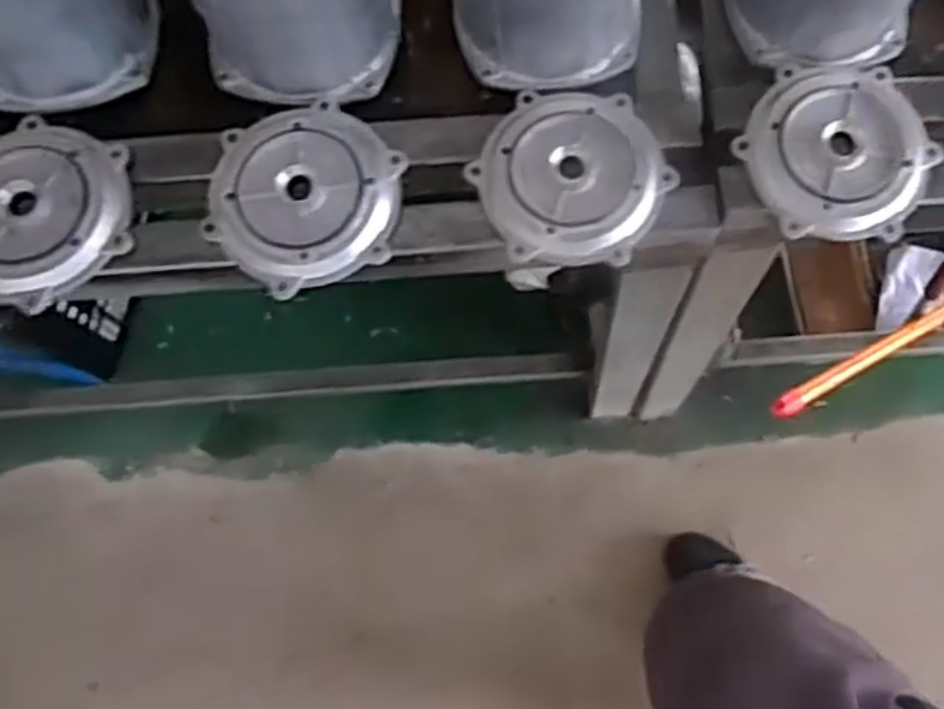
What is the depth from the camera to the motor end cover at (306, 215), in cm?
64.3
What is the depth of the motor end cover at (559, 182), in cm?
65.4
